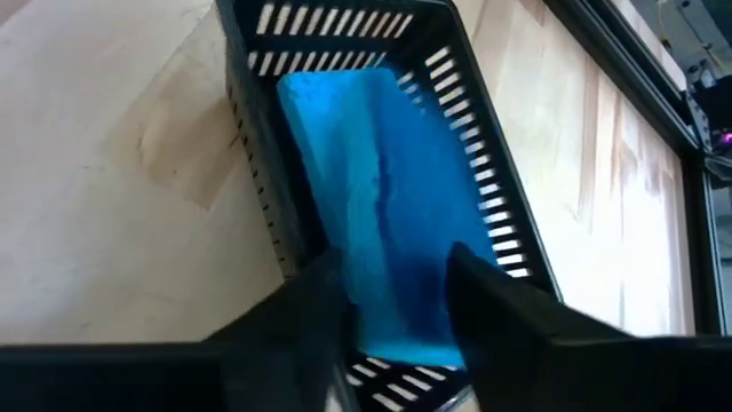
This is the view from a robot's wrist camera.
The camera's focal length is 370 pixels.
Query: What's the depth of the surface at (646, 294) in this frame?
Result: ~12.9 inches
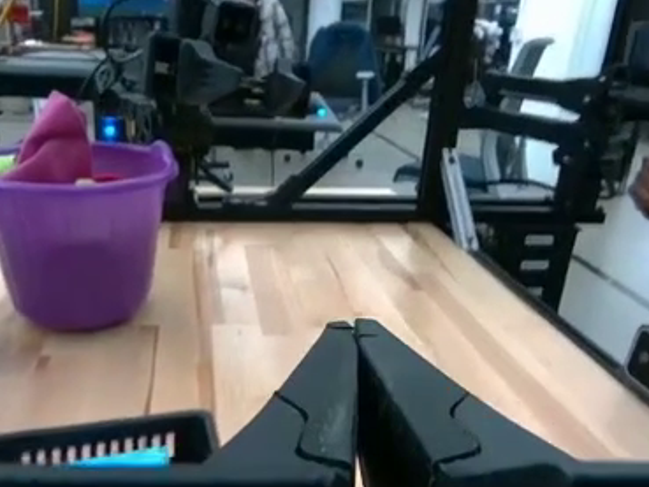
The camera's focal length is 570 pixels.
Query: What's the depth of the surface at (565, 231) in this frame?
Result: ~33.8 inches
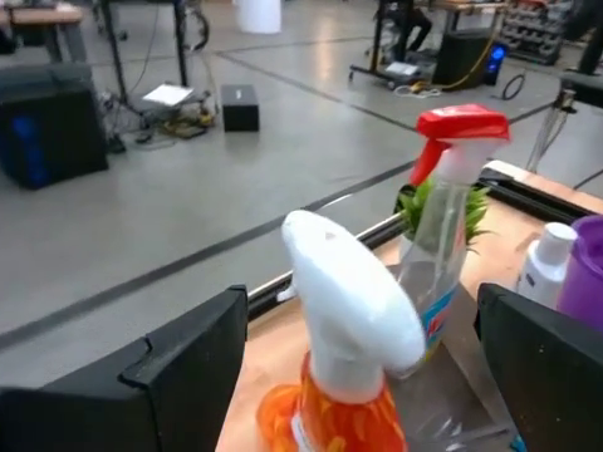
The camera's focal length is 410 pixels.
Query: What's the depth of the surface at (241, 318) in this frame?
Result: ~3.9 inches
